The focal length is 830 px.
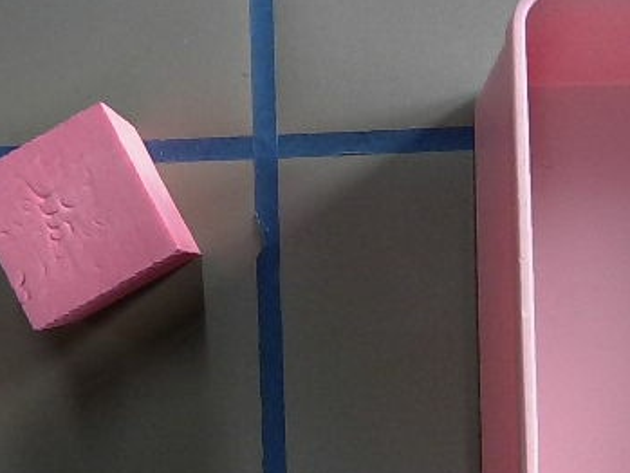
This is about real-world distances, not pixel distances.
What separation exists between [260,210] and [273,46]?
70 mm

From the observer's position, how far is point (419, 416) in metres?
0.35

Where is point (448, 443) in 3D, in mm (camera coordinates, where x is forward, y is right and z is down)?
(347, 55, 85)

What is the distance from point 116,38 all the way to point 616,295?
23.4 cm

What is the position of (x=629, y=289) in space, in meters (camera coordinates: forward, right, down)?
(0.347, 0.127, 0.022)

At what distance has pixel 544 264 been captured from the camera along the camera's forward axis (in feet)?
1.14

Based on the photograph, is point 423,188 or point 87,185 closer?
point 87,185

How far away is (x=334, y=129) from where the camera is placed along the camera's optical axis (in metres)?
0.35

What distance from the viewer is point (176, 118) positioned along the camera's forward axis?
1.158 feet

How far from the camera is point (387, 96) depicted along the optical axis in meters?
0.35

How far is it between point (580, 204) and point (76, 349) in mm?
218

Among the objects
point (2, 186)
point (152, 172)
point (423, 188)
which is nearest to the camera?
point (2, 186)

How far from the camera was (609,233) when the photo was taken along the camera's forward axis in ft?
1.14

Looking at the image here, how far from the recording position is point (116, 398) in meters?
0.35

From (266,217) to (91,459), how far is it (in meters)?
0.13

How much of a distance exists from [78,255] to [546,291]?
0.613 ft

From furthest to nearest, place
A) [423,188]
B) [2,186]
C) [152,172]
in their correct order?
1. [423,188]
2. [152,172]
3. [2,186]

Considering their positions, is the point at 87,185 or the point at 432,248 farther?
the point at 432,248

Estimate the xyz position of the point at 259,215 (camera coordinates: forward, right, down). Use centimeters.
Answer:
(35.1, -2.4, -0.9)

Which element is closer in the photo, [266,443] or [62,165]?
[62,165]

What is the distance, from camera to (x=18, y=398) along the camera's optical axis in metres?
0.35

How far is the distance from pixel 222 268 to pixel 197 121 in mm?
63

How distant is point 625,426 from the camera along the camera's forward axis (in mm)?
345
